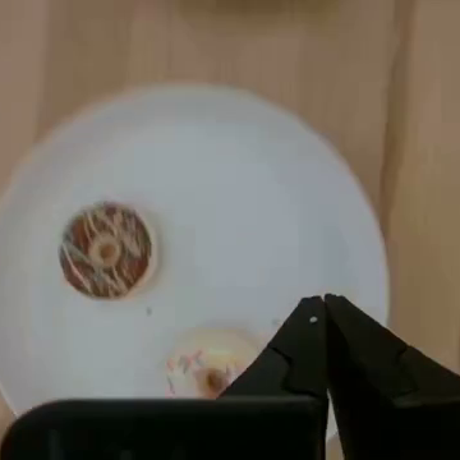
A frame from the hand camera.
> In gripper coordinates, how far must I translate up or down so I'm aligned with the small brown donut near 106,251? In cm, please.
In the gripper's own frame, the vertical correction needed to align with the small brown donut near 106,251 is 2.1 cm down.
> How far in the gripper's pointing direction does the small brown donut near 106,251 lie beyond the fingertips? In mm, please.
88 mm from the fingertips.
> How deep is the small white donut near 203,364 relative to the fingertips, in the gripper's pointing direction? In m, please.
0.075 m in the pointing direction.
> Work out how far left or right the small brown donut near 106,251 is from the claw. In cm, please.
Looks like 9.5 cm to the left.
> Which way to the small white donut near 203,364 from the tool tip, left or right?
Left, I think.
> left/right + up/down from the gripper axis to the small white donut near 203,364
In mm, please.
It's 49 mm to the left and 77 mm down.
